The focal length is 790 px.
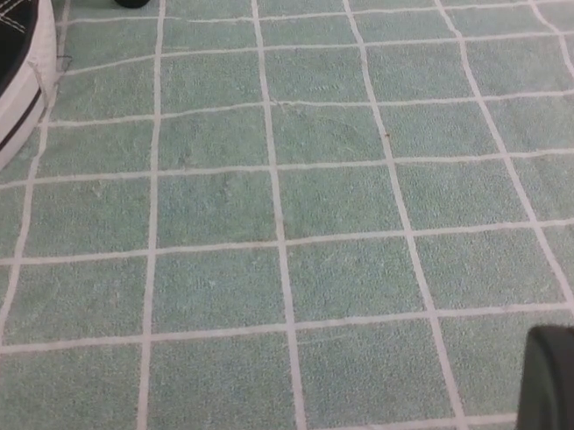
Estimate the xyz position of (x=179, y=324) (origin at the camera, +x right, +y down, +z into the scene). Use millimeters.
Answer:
(-37, 37, 271)

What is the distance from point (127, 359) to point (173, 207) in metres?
0.072

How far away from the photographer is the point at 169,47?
0.389m

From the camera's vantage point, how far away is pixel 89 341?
265mm

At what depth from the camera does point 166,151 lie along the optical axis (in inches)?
13.17

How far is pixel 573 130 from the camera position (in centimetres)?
34.3

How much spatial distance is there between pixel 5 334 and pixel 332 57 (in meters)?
0.202

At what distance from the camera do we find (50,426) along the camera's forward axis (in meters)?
0.244

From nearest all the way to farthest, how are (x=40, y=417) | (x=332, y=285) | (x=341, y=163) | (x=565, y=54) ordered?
(x=40, y=417) < (x=332, y=285) < (x=341, y=163) < (x=565, y=54)

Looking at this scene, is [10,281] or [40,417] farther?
[10,281]

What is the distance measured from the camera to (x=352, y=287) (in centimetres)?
28.1

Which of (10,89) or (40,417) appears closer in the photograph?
(40,417)

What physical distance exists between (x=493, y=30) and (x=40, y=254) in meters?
0.247

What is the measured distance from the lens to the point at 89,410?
247 mm

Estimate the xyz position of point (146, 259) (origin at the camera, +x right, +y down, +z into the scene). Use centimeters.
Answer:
(-5.1, 1.6, 29.1)

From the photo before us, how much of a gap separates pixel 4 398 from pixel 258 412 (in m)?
0.080

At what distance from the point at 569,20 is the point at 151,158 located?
8.94 inches

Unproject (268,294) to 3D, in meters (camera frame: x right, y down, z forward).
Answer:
(-0.006, 0.028, 0.280)

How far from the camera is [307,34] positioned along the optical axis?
1.305 feet

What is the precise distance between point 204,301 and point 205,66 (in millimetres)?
144

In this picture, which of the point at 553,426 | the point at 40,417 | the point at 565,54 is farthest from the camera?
the point at 565,54

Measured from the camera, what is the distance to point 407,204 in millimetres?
311

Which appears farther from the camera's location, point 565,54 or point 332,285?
point 565,54
